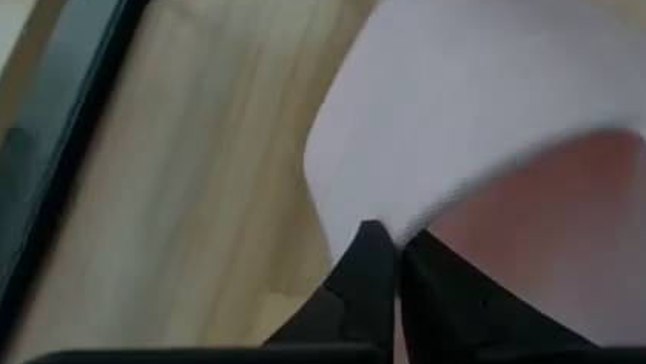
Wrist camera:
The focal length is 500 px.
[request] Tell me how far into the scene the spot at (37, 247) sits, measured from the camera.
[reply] 43.4cm
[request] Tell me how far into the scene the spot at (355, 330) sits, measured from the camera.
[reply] 6.2cm
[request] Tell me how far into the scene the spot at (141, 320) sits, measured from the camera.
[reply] 33.6cm
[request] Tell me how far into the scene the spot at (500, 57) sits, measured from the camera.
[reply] 10.6cm
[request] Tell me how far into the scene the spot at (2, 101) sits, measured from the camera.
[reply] 22.4cm
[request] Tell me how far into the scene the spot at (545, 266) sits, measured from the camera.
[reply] 13.5cm
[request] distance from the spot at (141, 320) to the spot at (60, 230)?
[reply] 14.7cm
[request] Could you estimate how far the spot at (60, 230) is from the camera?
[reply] 43.1cm
